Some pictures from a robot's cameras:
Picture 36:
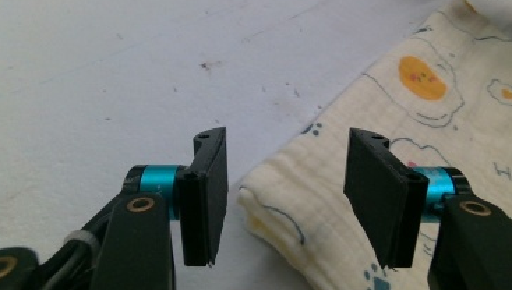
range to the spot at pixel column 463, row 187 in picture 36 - 7.6 centimetres
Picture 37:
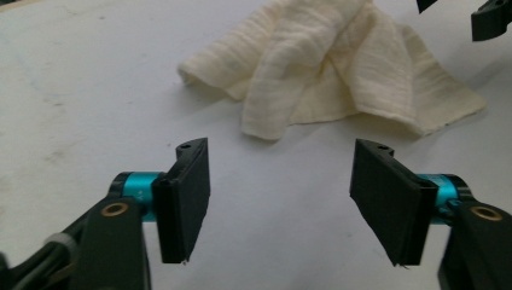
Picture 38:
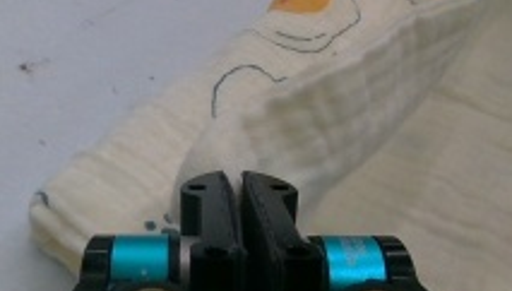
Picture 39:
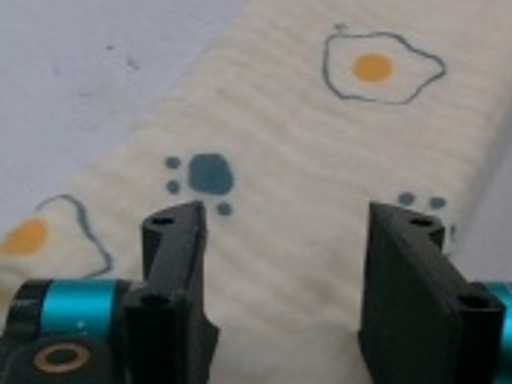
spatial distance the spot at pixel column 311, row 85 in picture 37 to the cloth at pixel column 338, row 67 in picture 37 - 2.7 centimetres
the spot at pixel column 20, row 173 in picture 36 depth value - 12.9 centimetres
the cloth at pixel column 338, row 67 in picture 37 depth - 21.0 centimetres
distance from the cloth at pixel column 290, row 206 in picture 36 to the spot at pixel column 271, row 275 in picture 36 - 2.9 centimetres
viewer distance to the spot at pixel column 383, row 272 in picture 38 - 8.2 centimetres
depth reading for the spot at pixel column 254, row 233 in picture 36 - 13.1 centimetres
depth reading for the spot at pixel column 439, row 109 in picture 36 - 19.9 centimetres
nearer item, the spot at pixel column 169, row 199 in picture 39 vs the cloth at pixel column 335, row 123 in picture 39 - the spot at pixel column 169, row 199 in picture 39
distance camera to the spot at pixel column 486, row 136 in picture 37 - 18.9 centimetres
